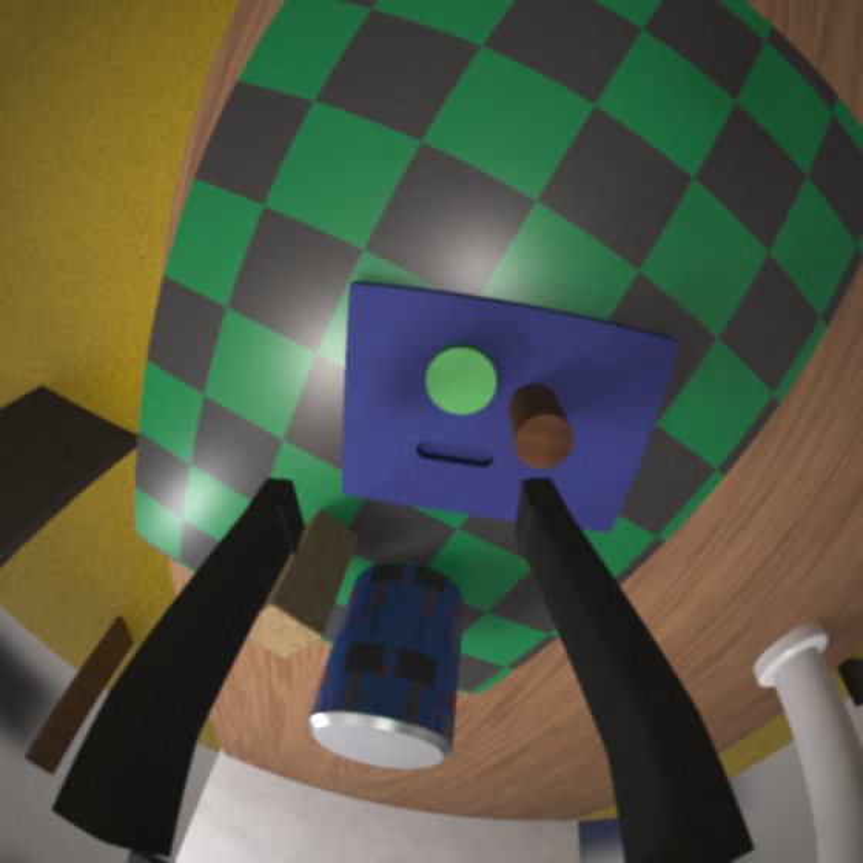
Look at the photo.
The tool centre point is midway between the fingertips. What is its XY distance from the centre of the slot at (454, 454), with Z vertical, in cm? ~2.0 centimeters.
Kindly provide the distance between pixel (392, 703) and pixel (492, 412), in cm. ~14.0 centimeters.
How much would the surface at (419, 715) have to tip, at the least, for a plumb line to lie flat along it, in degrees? ~0 degrees.
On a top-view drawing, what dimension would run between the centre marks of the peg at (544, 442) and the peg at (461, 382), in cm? ~3.6 centimeters.
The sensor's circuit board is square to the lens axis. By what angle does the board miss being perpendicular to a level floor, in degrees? ~63 degrees.
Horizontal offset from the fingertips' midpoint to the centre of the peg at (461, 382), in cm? ~2.8 centimeters.
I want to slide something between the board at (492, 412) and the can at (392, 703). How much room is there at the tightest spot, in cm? ~4.6 centimeters.
